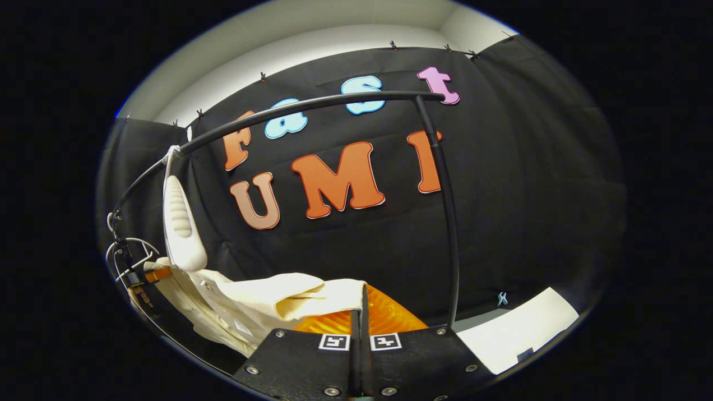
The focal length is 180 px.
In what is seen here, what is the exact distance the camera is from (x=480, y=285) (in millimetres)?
850

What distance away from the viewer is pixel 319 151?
0.796 m

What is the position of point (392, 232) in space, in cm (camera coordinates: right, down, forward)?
(17.4, 17.4, 83.1)

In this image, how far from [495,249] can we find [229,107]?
1.995 metres

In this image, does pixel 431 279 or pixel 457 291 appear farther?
pixel 431 279

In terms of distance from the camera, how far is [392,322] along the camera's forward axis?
78 mm

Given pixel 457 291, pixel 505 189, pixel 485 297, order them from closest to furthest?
pixel 457 291 < pixel 505 189 < pixel 485 297

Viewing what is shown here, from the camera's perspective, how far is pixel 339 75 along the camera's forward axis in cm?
73.4

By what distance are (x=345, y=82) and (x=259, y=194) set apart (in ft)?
2.692

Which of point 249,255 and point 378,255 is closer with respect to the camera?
point 378,255

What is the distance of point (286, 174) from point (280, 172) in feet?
0.124

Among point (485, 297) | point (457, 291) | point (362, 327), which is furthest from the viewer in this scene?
point (485, 297)

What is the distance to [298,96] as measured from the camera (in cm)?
77.1

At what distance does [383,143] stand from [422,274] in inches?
31.68

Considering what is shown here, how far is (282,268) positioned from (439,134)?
3.918ft

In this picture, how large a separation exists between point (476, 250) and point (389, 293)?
57.8 centimetres

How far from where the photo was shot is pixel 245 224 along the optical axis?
0.954 metres

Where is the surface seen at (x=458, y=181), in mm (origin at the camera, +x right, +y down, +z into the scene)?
(499, -109, 769)

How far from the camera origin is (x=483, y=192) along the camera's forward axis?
0.759 metres

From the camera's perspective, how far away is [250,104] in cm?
79.8

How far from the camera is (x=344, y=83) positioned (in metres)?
0.739

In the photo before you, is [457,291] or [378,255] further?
[378,255]

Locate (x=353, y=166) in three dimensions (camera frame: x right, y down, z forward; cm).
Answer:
(-1.2, -17.7, 79.6)
